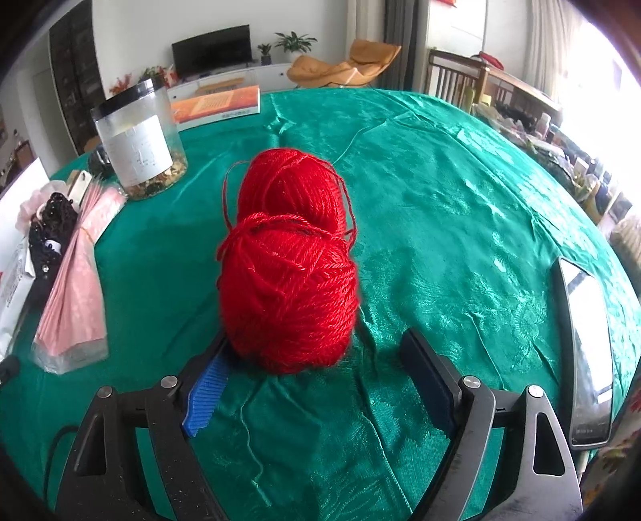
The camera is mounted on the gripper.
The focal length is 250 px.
From the camera, how far is the spot at (270,342)? No need to be exact. Use a full sentence. The distance from the camera to the spot at (270,342) is 0.08 meters.
Give a pixel on an orange book, and its distance along the optical axis in m. (218,104), 0.34 meters
Depth to the spot at (208,314), please. No need to be exact. Tell me briefly. The spot at (208,314) is at a depth of 0.13 meters.
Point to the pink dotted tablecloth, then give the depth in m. No pink dotted tablecloth in view, so I can't say.
